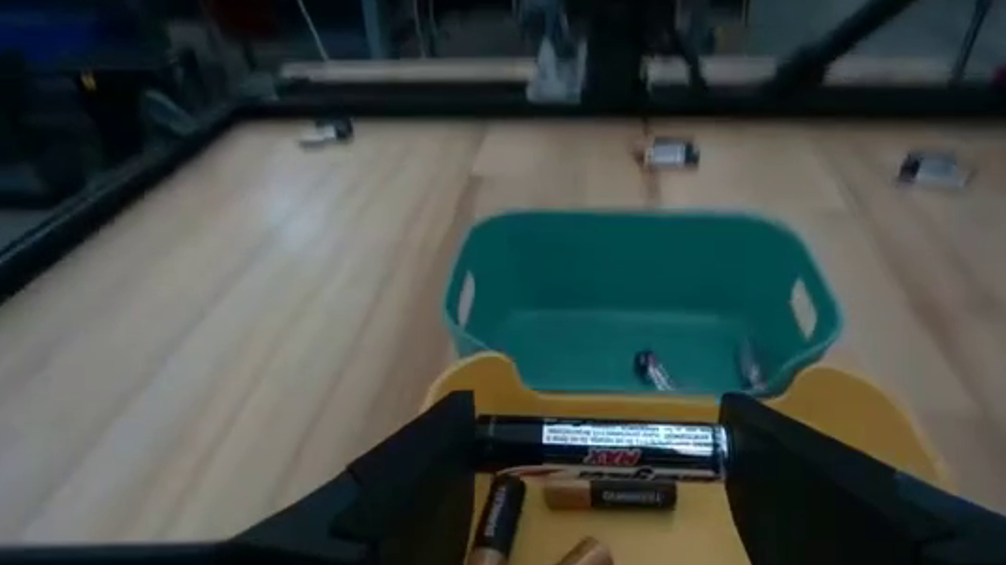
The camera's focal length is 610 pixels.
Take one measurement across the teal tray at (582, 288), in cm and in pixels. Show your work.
True size ≈ 15.7 cm
Opposite edges: (445, 298), (836, 306)
Size in pixels = √((836 - 445)² + (306 - 298)²) = 391 px
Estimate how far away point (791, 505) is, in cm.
8.0
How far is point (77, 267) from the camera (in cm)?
38.9
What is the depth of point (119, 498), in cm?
24.6
